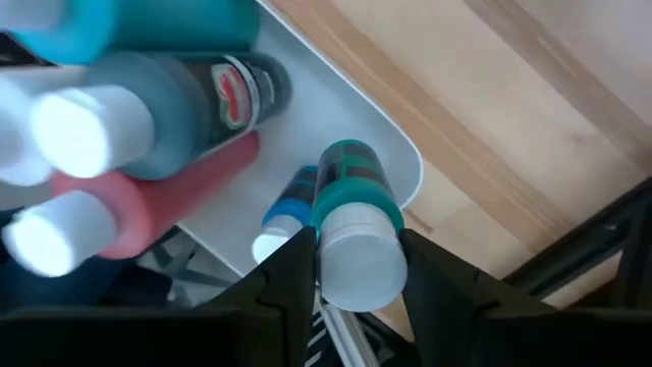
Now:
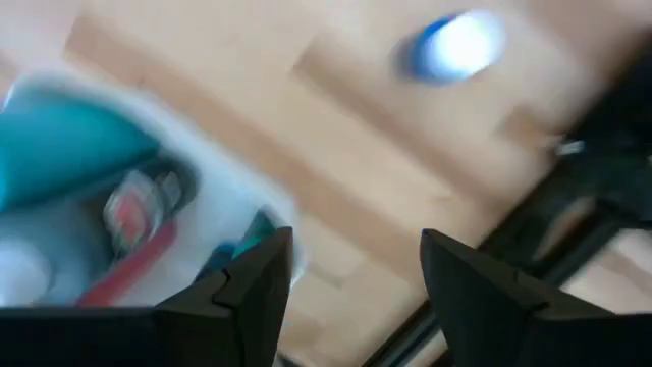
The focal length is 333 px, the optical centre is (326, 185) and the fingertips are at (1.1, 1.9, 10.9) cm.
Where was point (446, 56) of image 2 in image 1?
out of view
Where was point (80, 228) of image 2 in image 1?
[188, 85]
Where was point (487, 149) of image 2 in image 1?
out of view
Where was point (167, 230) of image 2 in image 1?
[252, 141]
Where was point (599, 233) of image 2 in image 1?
out of view
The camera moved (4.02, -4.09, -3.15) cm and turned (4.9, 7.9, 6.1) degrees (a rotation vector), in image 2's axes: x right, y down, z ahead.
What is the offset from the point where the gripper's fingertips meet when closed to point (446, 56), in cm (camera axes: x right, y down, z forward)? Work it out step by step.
Match in image 1: out of view, so can't triangulate
Estimated depth ≈ 15.5 cm
Right of the camera = (x - centre x) * depth / focal length = (446 - 326) * 15.5 / 333 = 5.6 cm
Down from the camera = (y - centre y) * depth / focal length = (56 - 185) * 15.5 / 333 = -6.0 cm
Offset = (right, down, depth) - fingertips = (5.6, -6.0, 15.5) - (1.1, 1.9, 10.9) = (4.5, -7.9, 4.6) cm
Would the fingertips close on that exact spot? no
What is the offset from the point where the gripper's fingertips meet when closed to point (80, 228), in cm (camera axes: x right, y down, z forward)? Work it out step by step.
Match in image 1: (188, 85)
Lens distortion: small
Corrected for the turn = (188, 85) rotated by (-4.9, -7.9, -6.1) degrees = (125, 128)
Disparity in y = 128 - 228 = -100 px
Pixels from centre = 128 - 185 = -57 px
Depth = (focal length * move down - pixels from centre * move ahead) / disparity = (333 * (-4.09) - (-57) * (-3.15)) / (-100) = (-1361.97 - 179.55) / (-100) = -1541.52 / (-100) = 15.4 cm
Right of the camera = (x - centre x) * depth / focal length = (80 - 326) * 15.4 / 333 = -11.4 cm
Down from the camera = (y - centre y) * depth / focal length = (228 - 185) * 15.4 / 333 = 2.0 cm
Offset = (right, down, depth) - fingertips = (-11.4, 2.0, 15.4) - (1.1, 1.9, 10.9) = (-12.5, 0.1, 4.5) cm
Would the fingertips close on that exact spot? no
